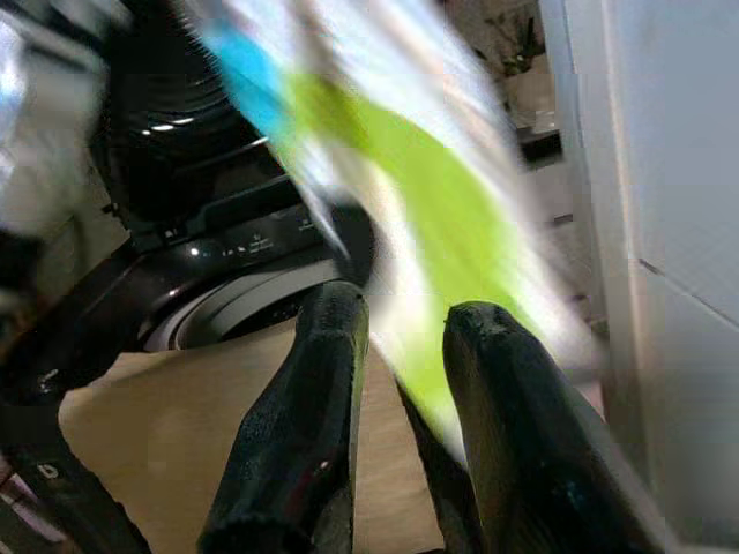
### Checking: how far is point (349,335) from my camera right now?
~78 mm.

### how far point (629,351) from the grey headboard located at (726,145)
Not in this picture.

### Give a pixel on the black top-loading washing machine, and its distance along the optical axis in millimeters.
(230,311), 863 mm

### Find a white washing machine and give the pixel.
Can't see any white washing machine.

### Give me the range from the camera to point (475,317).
~87 mm.

